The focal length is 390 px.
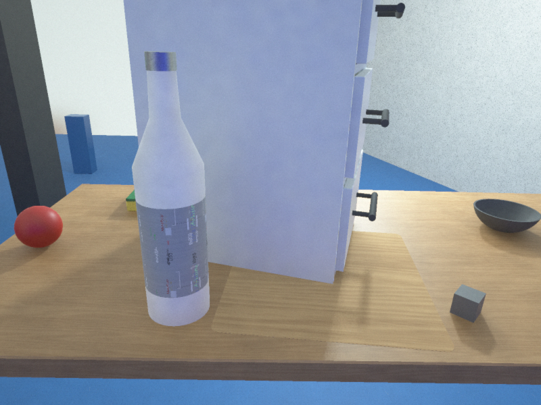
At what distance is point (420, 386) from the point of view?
1401 mm

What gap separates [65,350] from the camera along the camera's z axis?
0.42 m

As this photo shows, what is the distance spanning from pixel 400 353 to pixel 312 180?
0.740ft

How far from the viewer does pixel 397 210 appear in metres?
0.80

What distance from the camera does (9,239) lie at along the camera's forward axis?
2.108ft

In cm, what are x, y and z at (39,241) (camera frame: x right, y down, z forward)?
(-35.4, 6.0, 59.4)

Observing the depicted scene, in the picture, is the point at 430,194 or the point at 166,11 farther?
the point at 430,194

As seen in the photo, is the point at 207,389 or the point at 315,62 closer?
the point at 315,62

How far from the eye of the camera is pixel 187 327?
0.46 m

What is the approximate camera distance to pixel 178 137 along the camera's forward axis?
1.293 ft

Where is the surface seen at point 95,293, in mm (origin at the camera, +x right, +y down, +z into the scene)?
(-231, 120, 513)

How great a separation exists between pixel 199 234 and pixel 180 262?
1.47 inches

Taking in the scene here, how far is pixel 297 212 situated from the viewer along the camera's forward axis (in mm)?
522

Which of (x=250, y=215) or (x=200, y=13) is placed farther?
(x=250, y=215)

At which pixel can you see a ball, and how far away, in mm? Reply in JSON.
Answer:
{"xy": [38, 226], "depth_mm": 587}

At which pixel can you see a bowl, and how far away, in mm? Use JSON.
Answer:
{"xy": [506, 213], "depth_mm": 764}

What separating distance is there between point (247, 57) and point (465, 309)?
16.07 inches

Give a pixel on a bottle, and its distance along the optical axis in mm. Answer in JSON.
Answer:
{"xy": [170, 204], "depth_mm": 399}

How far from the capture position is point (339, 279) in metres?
0.56

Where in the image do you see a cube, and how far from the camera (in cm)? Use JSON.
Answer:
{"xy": [467, 303], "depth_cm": 47.4}

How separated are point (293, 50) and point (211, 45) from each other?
0.10 m
